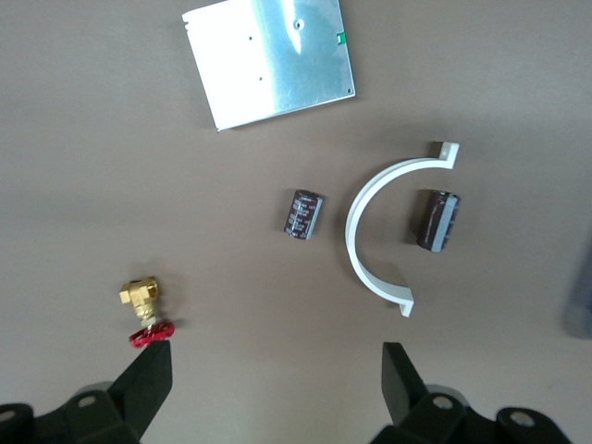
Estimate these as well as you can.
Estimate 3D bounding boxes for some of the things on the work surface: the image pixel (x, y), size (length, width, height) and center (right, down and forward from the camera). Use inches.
brass valve: [142, 295]; [2.0, 1.4, 1.0]; [-7.1, 3.7, 16.5] in
white curved plastic handle: [401, 295]; [7.6, 3.7, 1.0]; [3.9, 0.2, 15.3] in

